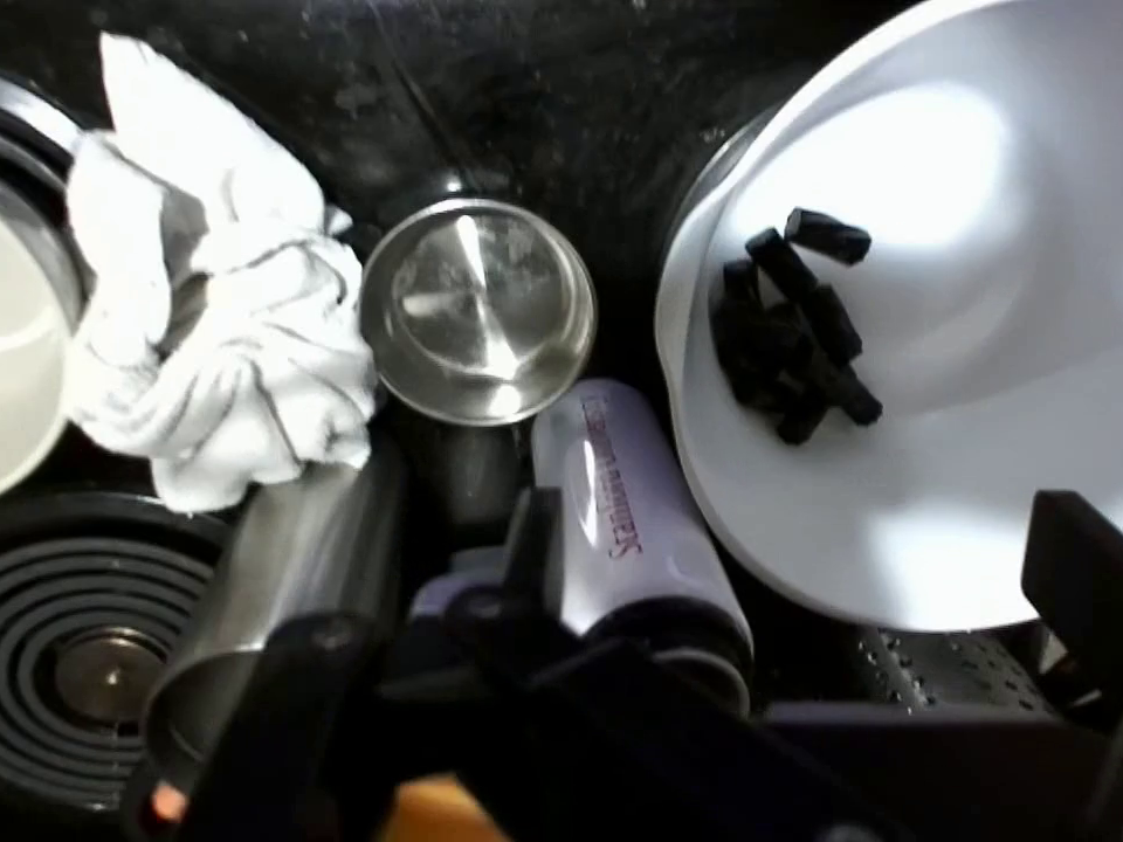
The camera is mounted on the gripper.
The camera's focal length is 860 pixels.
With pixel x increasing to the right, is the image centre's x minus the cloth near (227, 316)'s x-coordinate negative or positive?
positive
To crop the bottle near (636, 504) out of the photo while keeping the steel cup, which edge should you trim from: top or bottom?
bottom
